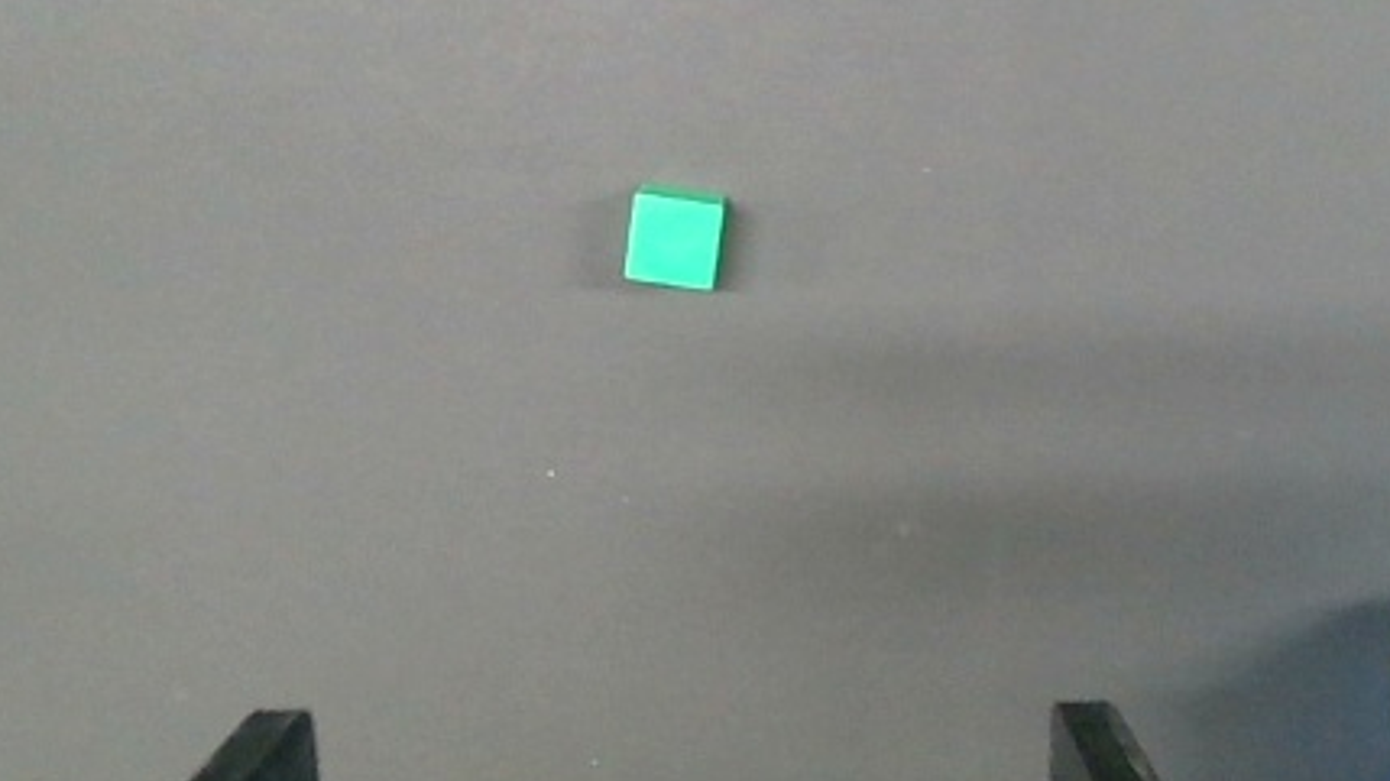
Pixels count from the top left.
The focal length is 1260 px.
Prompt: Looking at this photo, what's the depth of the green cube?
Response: 20.0 inches

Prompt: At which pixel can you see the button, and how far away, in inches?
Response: This photo doesn't show any button.

